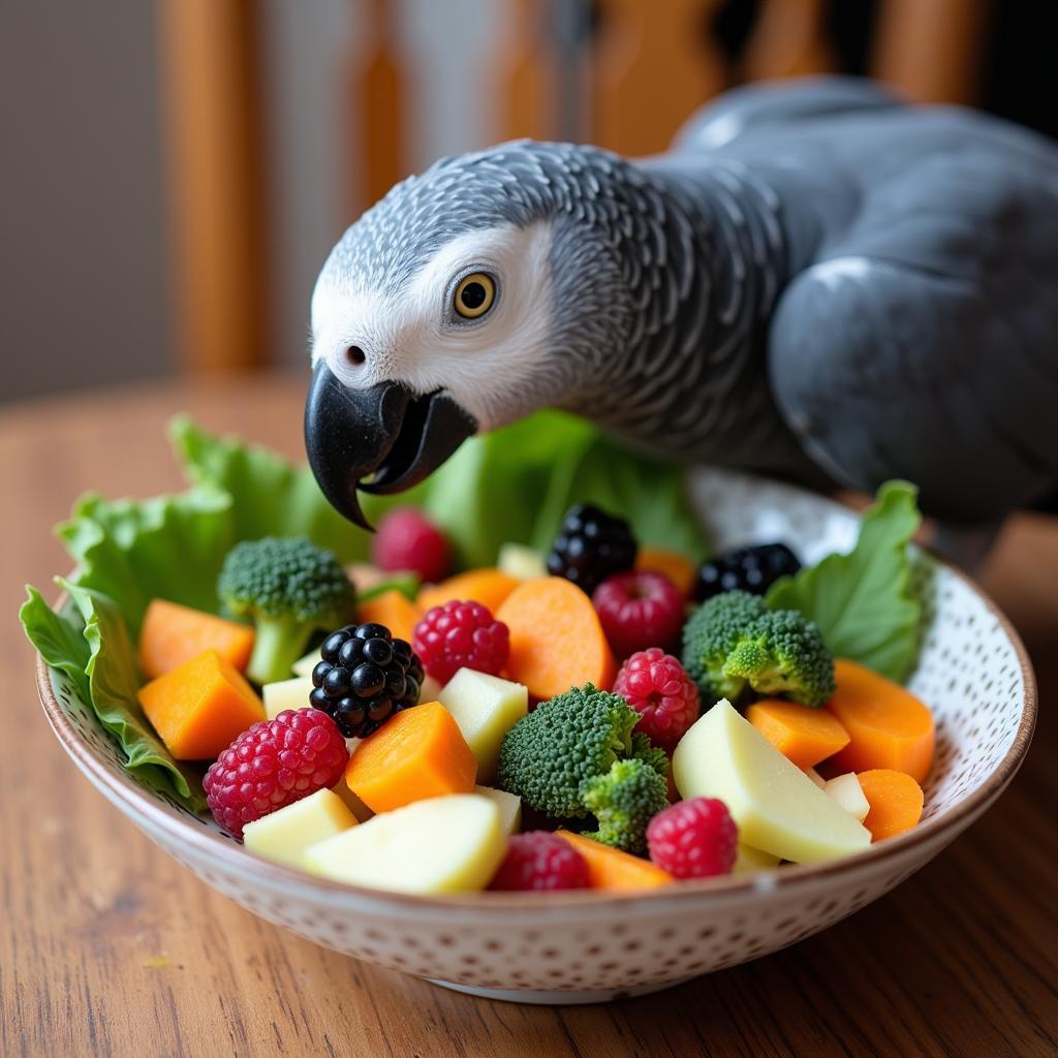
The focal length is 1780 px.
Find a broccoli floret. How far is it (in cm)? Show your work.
Location: (283, 599)
Edge pixels: (278, 679), (287, 537)
Span in the image = √((287 − 278)² + (679 − 537)²) = 142 px
Physical span ≈ 3.2 cm
Depth = focal length × physical span ÷ span in the image = 1780 × 3.2 ÷ 142 = 40.1 cm
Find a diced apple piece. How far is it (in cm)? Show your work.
Location: (419, 846)
Edge pixels: (307, 864), (505, 836)
Span in the image = √((505 − 307)² + (864 − 836)²) = 200 px
Physical span ≈ 3.6 cm
Depth = focal length × physical span ÷ span in the image = 1780 × 3.6 ÷ 200 = 32.0 cm
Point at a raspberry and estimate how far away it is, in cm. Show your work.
Location: (274, 767)
Edge pixels: (210, 806), (338, 729)
Span in the image = √((338 − 210)² + (806 − 729)²) = 149 px
Physical span ≈ 2.9 cm
Depth = focal length × physical span ÷ span in the image = 1780 × 2.9 ÷ 149 = 34.6 cm
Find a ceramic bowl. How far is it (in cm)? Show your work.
Location: (653, 921)
Edge pixels: (246, 906), (1030, 720)
Span in the image = √((1030 − 246)² + (906 − 720)²) = 806 px
Physical span ≈ 14.0 cm
Depth = focal length × physical span ÷ span in the image = 1780 × 14.0 ÷ 806 = 30.9 cm
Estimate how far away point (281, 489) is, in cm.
47.4
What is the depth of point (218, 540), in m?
0.445
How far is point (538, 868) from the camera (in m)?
0.319
